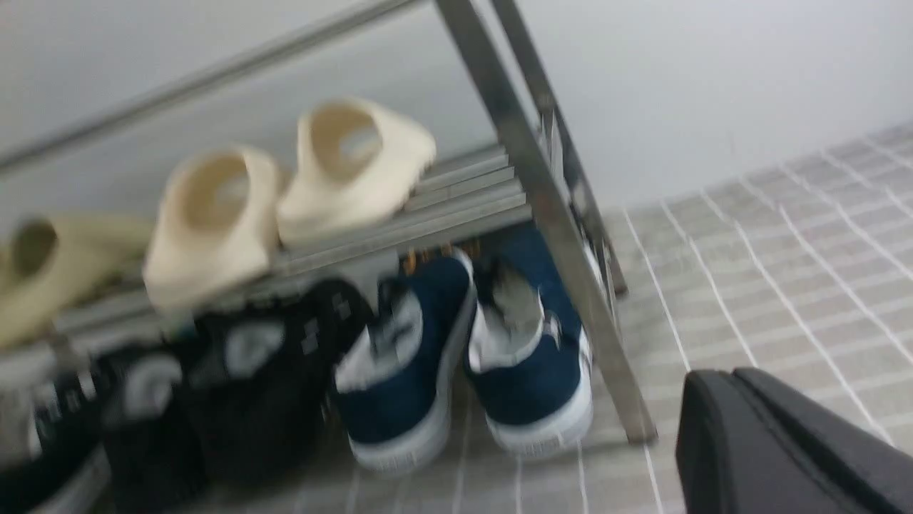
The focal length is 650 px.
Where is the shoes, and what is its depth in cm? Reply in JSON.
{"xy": [407, 370], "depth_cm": 45.4}
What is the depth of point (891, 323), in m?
0.458
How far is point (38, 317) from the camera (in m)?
0.563
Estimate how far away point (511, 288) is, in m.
0.504
